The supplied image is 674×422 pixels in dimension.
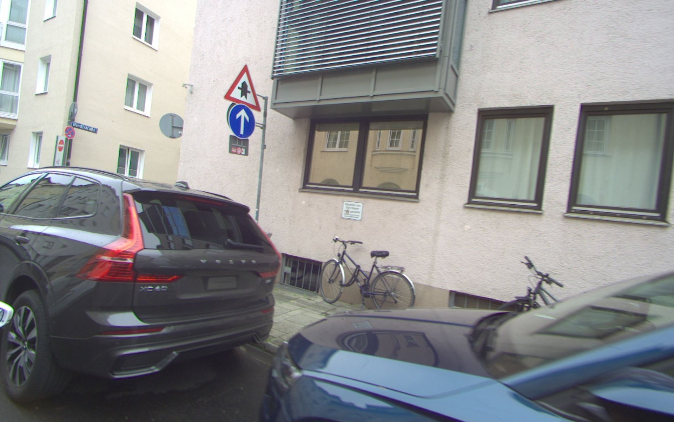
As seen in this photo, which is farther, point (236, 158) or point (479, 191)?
point (236, 158)

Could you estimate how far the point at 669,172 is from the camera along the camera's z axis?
152 inches

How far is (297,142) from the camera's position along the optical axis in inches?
258

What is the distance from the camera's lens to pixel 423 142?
17.9 ft

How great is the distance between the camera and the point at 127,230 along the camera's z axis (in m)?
2.28

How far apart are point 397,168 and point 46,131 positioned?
14877 millimetres

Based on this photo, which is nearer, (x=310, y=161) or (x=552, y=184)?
(x=552, y=184)

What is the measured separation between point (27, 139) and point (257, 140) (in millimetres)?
12628

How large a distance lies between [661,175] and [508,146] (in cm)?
174

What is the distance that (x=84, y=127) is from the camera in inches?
475

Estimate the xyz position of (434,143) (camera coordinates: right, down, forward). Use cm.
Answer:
(144, -111, 520)

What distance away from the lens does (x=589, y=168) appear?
4.50m

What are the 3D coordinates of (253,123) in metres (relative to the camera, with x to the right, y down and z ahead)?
(-1.58, -1.72, 6.40)

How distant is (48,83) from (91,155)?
3.23 m

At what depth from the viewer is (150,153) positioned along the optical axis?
1512 centimetres

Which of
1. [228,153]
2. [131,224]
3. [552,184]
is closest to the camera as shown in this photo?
[131,224]

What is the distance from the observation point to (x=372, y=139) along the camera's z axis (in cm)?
617

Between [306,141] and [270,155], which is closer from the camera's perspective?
[306,141]

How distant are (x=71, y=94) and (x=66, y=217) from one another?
13.1m

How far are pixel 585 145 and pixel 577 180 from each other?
428 mm

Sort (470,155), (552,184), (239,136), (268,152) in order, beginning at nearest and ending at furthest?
(552,184) < (470,155) < (239,136) < (268,152)

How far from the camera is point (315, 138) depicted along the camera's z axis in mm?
6597

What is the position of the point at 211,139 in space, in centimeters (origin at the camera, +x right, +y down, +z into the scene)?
(-289, -175, 785)
